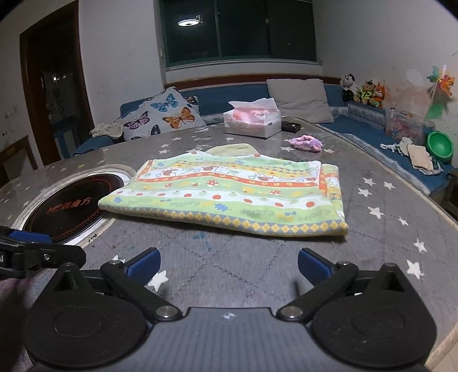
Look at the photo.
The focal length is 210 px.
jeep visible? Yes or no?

no

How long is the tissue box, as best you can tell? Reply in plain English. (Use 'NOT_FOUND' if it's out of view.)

Taking its longest dimension, the tissue box measures about 5.7 inches.

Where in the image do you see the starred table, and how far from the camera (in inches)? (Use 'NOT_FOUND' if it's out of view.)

[381, 246], 7.1 inches

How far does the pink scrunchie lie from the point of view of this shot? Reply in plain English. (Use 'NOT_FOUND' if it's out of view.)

The camera is separated from the pink scrunchie by 15.3 inches.

